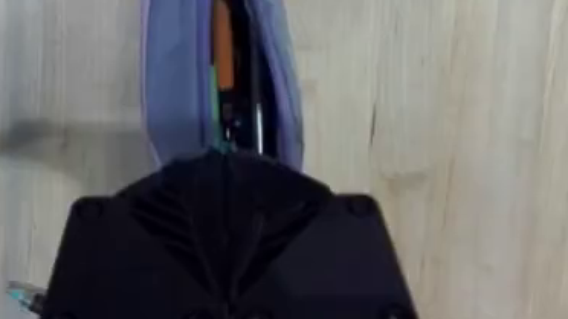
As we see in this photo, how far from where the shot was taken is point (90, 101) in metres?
0.344

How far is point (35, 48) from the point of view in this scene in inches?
12.98

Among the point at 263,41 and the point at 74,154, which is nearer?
the point at 263,41

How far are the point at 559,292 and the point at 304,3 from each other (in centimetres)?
30.4

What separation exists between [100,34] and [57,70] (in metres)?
0.035

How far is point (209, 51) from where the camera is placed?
275 mm

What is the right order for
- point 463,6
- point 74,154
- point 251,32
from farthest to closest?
point 463,6, point 74,154, point 251,32

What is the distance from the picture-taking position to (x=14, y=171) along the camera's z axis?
0.335 metres

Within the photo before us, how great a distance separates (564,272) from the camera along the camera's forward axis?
1.547 feet

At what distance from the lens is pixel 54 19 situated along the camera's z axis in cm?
33.1

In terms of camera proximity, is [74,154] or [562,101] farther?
[562,101]

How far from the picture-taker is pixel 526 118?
44.4 cm

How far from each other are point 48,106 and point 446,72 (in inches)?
10.98

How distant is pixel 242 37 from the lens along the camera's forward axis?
284mm

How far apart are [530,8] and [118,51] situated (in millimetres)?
304

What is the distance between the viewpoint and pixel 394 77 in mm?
407

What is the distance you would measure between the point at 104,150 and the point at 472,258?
0.930ft

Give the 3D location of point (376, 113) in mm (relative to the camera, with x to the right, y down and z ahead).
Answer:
(65, -33, 406)

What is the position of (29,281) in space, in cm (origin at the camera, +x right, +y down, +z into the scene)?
(-16.2, 7.8, 34.6)

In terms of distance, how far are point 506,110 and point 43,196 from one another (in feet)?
1.104

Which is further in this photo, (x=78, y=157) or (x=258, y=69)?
(x=78, y=157)

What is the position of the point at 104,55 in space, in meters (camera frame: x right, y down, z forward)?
(-0.114, -0.066, 0.343)

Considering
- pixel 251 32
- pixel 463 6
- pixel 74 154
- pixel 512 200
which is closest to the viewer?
pixel 251 32
